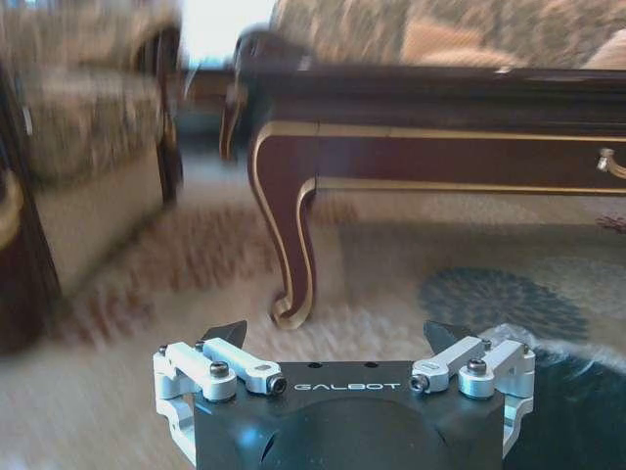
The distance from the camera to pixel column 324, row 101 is 62 centimeters.
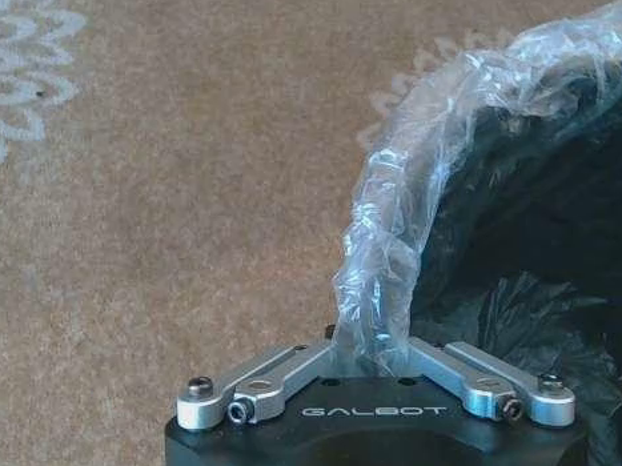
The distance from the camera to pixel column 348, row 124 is 58 centimeters.
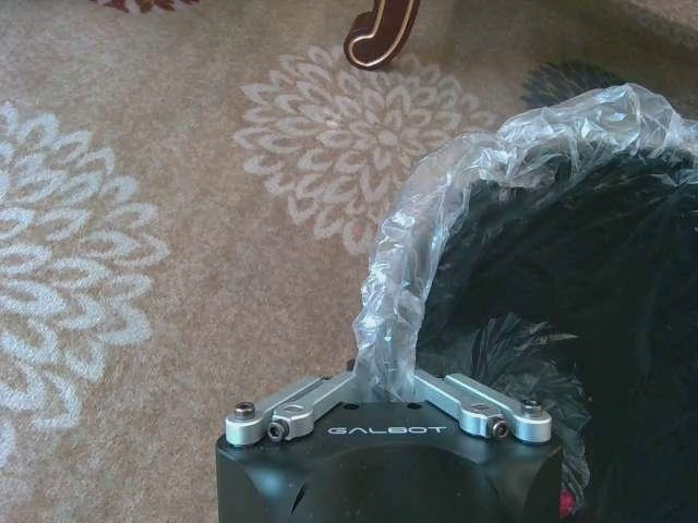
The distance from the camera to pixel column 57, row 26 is 61 centimeters.
